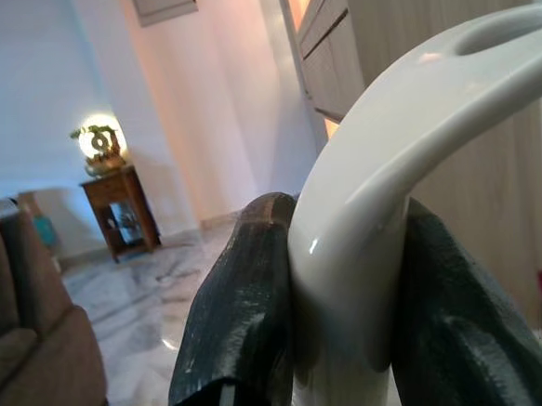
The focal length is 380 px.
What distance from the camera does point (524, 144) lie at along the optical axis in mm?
1040

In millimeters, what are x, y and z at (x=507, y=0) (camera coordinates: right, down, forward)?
(592, -509, 935)

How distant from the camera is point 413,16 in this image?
0.94m

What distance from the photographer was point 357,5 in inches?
36.88

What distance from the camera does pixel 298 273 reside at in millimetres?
63

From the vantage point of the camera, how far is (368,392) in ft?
0.25

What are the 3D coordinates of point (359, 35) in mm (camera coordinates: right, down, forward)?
(227, -431, 959)

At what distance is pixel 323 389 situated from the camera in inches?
2.97

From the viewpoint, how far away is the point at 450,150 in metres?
0.07

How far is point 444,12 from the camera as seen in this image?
94.2 cm

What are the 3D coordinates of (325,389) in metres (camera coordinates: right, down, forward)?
(0.011, 0.037, 0.075)

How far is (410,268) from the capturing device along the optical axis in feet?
0.20

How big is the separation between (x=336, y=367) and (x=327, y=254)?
2.7 cm
